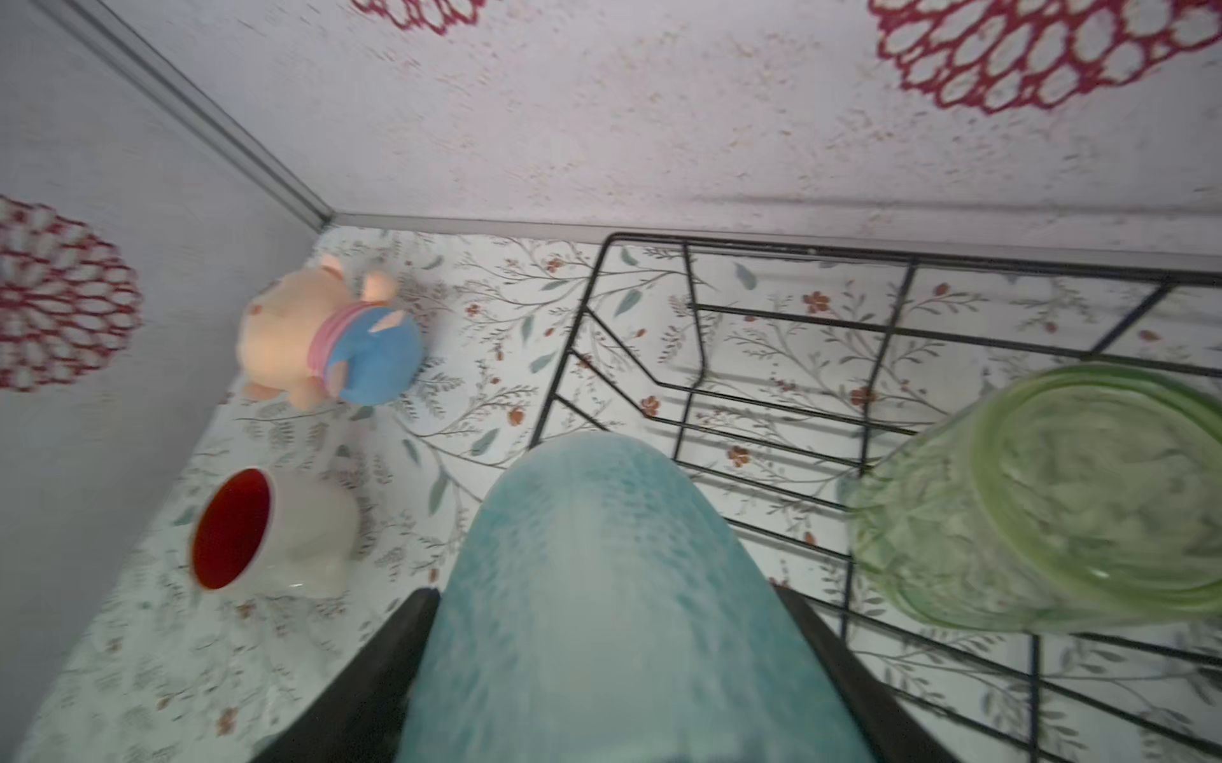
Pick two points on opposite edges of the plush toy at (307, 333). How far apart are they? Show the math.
Actual size ~ 15.3 cm
Edges: (239, 338), (416, 325)
Size in pixels = sqrt((416 - 239)**2 + (338 - 325)**2) = 177 px
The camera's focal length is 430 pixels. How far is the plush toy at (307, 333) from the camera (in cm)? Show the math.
Depth = focal length * actual size / size in pixels = 430 * 15.3 / 177 = 37.2 cm
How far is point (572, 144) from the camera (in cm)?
37.6
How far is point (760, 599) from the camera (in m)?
0.074
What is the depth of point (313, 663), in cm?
33.9
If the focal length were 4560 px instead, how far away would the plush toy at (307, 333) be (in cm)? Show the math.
Depth = focal length * actual size / size in pixels = 4560 * 15.3 / 177 = 394.2 cm
